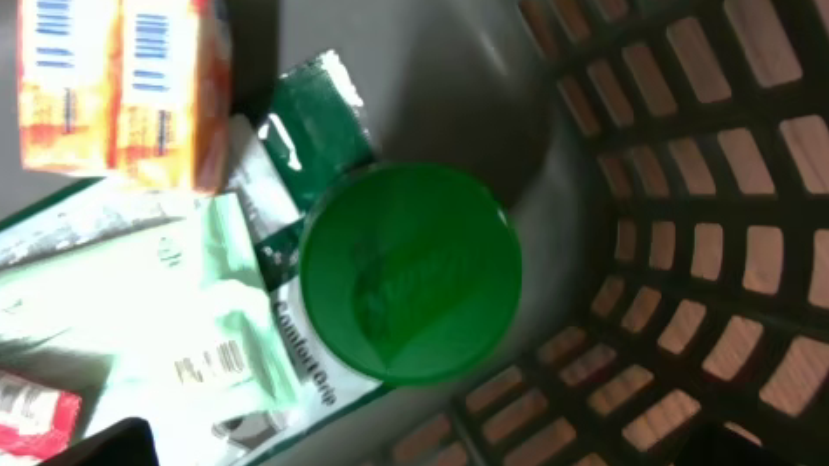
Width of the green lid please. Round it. 6cm
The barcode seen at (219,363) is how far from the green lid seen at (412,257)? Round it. 10cm
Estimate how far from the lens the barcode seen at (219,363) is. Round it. 21cm
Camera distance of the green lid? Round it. 16cm
